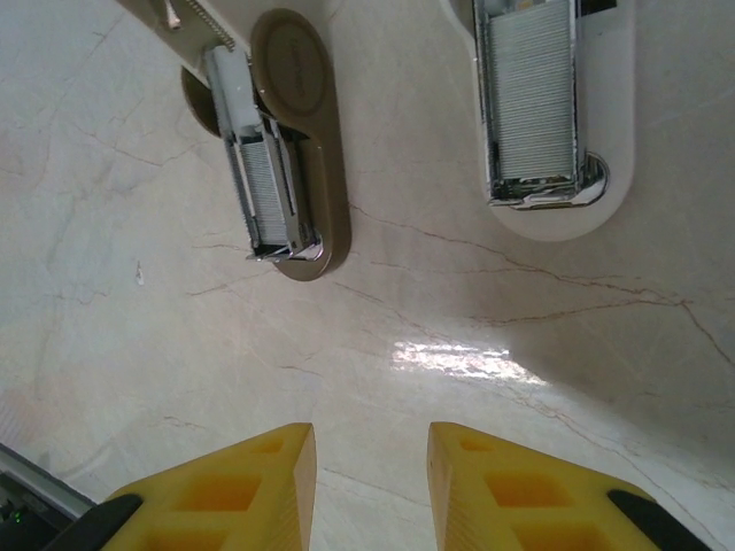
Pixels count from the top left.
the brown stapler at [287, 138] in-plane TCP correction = 0.8 inches left and 2.1 inches up.
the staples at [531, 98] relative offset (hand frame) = 1.0 inches right, 2.6 inches up and 0.4 inches forward.
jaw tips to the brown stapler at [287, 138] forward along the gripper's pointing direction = 1.8 inches.
